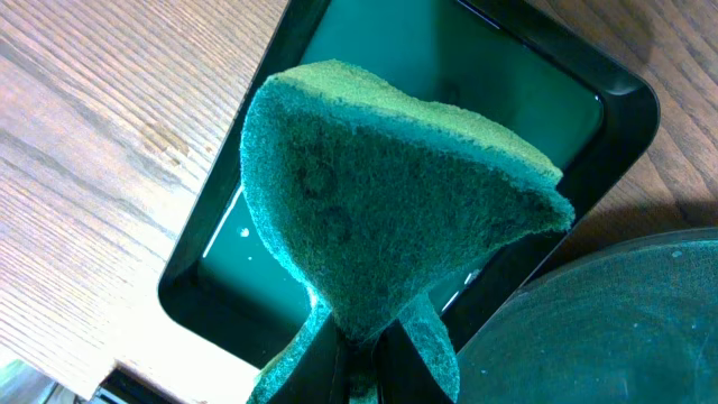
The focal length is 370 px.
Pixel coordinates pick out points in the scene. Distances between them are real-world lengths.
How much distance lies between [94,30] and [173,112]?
0.227 feet

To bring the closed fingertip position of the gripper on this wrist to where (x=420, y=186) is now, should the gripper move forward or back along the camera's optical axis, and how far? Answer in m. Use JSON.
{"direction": "back", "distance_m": 0.023}

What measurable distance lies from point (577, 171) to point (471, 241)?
0.593ft

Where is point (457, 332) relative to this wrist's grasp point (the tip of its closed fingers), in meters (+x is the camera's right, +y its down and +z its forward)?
(0.067, 0.056, 0.156)

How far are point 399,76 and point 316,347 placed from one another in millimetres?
184

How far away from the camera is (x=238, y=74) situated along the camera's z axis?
0.763 feet

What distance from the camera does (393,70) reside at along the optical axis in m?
0.219

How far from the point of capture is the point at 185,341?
308 millimetres

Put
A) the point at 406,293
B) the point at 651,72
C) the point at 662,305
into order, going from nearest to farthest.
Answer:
the point at 406,293, the point at 651,72, the point at 662,305

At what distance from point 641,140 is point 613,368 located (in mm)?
178

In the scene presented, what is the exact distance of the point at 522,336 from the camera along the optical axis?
26.4 centimetres

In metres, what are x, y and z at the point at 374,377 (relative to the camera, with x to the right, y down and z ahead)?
(0.003, 0.041, 0.084)

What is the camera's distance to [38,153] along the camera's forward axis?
0.266 m

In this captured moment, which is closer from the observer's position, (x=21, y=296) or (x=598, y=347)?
(x=598, y=347)

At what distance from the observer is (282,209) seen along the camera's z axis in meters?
0.080

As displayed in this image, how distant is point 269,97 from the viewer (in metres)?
0.077

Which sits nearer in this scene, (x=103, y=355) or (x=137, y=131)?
(x=137, y=131)

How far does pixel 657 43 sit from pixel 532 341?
8.08 inches

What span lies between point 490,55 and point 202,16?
177 millimetres

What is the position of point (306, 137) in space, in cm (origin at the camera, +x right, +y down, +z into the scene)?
(-1.1, -1.3, 7.4)

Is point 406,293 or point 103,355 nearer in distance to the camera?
point 406,293

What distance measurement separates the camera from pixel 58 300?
1.014ft

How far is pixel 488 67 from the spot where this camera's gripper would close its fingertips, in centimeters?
17.9

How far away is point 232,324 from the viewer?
0.882ft

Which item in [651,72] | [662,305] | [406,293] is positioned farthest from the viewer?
[662,305]

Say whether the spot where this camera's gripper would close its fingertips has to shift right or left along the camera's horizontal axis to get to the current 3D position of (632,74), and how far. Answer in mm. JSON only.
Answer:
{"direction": "right", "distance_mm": 129}

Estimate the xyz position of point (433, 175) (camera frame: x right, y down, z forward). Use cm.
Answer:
(1.4, -0.5, 7.2)
